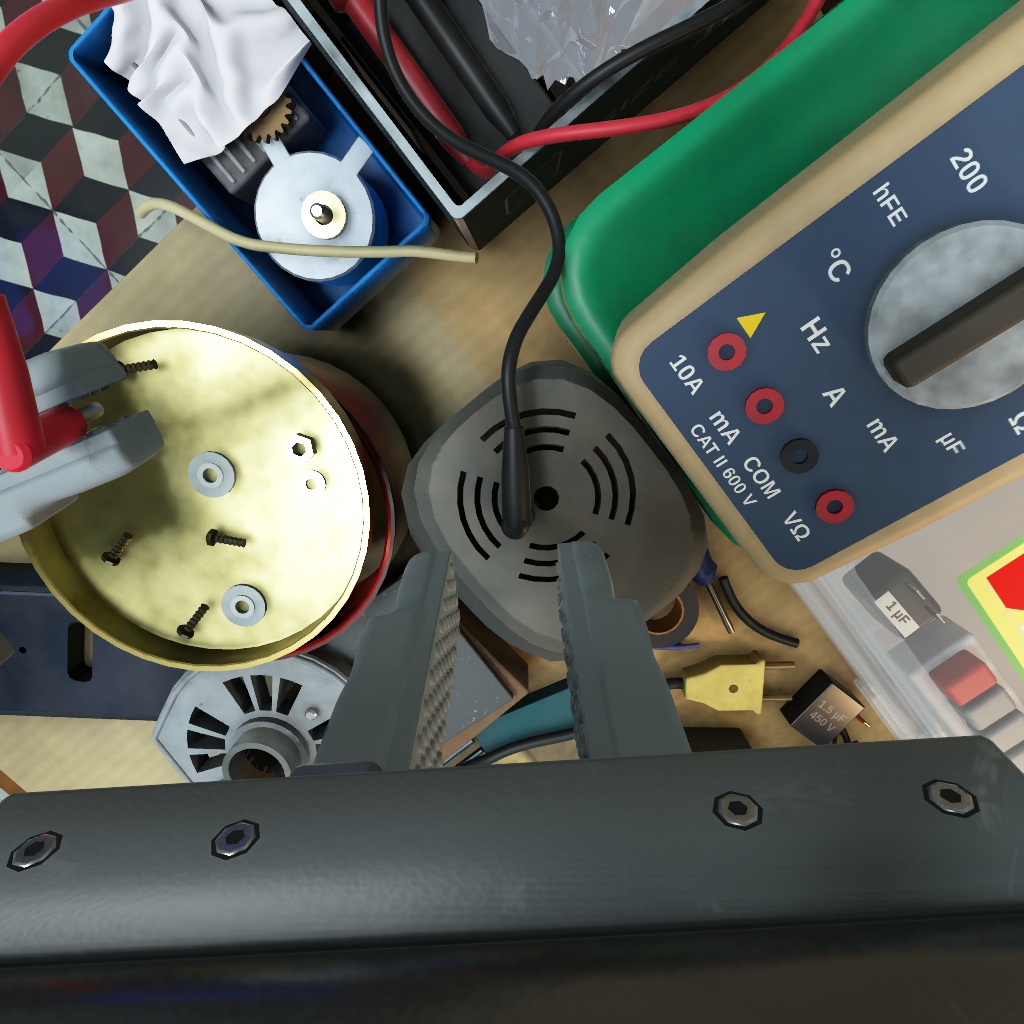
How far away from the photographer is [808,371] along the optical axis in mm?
160

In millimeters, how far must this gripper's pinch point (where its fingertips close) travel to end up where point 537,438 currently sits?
60

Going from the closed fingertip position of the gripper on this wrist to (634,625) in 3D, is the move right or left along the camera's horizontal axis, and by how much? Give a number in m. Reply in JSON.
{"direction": "right", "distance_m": 0.023}

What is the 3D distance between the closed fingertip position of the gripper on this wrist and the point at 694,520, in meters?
0.080

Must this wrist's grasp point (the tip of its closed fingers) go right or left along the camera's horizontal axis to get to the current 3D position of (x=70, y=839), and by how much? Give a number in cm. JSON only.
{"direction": "left", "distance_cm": 4.5}

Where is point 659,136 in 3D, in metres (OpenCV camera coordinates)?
(0.065, -0.166, 0.295)

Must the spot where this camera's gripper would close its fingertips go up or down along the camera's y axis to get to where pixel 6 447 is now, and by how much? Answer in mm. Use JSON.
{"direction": "up", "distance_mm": 30}

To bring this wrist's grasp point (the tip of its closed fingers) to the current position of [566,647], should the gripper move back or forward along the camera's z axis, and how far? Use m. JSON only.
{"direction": "back", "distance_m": 0.034}

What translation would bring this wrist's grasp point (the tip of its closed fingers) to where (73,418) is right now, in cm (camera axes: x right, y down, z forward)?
(-9.7, -3.8, -1.4)

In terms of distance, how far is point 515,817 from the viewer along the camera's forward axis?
67 millimetres

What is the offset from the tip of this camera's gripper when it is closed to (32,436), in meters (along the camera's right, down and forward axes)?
(-0.095, -0.032, -0.029)

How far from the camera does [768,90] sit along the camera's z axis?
188 mm

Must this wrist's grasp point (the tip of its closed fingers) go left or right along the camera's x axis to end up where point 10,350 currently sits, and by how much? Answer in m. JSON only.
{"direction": "left", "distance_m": 0.094}

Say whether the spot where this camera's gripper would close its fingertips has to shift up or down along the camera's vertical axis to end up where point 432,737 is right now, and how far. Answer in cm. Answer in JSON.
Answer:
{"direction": "down", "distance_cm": 2.2}

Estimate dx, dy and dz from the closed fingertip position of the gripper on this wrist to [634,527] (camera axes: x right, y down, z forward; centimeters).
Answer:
(4.0, -1.2, 5.1)

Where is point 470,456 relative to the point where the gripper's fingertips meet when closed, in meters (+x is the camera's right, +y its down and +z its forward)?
(-0.012, -0.035, 0.046)

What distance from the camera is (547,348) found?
0.319m

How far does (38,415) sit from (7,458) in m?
0.010

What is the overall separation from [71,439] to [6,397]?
20 millimetres
